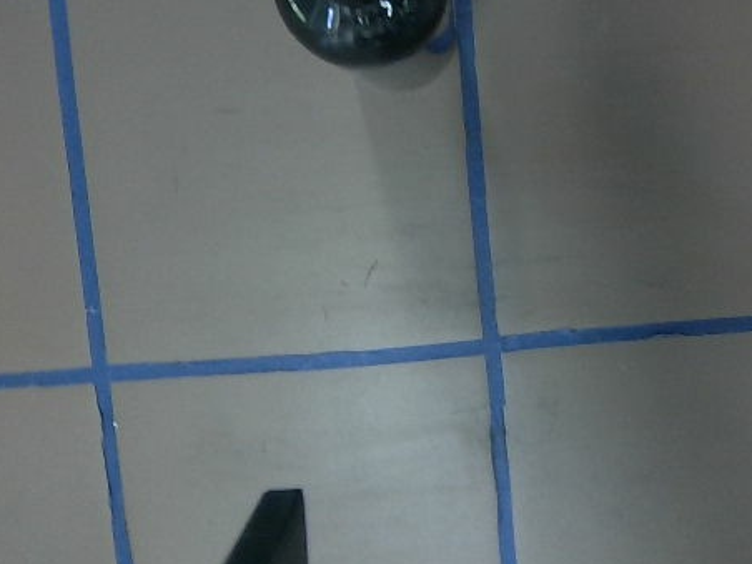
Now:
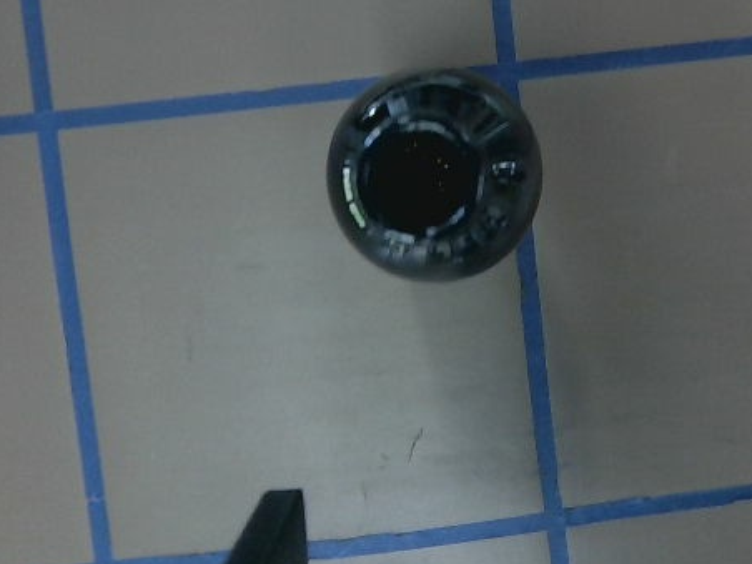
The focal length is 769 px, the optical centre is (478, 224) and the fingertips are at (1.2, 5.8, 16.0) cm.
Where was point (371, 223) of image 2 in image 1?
[310, 16]
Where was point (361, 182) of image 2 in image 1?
out of view
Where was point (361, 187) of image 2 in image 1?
out of view
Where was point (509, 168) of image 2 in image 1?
out of view
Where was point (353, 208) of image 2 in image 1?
[294, 7]
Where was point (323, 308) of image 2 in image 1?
[292, 150]
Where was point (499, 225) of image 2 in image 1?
[408, 19]
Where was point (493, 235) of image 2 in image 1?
[403, 26]
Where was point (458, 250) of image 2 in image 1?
[378, 35]
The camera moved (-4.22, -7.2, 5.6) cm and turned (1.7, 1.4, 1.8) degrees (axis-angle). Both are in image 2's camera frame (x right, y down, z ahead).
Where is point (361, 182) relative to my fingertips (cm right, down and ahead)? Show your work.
Same point in image 1: out of view, so can't triangulate
Estimated depth ≈ 24.1 cm
Right of the camera = (x - centre x) * depth / focal length = (361 - 478) * 24.1 / 769 = -3.7 cm
Down from the camera = (y - centre y) * depth / focal length = (182 - 224) * 24.1 / 769 = -1.3 cm
Offset = (right, down, depth) - fingertips = (-3.7, -1.3, 24.1) - (1.2, 5.8, 16.0) = (-4.9, -7.1, 8.1) cm
Between the fingers? no
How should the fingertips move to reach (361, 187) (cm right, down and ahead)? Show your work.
Same point in image 1: out of view, so can't triangulate
Estimated depth ≈ 24.2 cm
Right of the camera = (x - centre x) * depth / focal length = (361 - 478) * 24.2 / 769 = -3.7 cm
Down from the camera = (y - centre y) * depth / focal length = (187 - 224) * 24.2 / 769 = -1.2 cm
Offset = (right, down, depth) - fingertips = (-3.7, -1.2, 24.2) - (1.2, 5.8, 16.0) = (-4.9, -7.0, 8.2) cm
Between the fingers? no
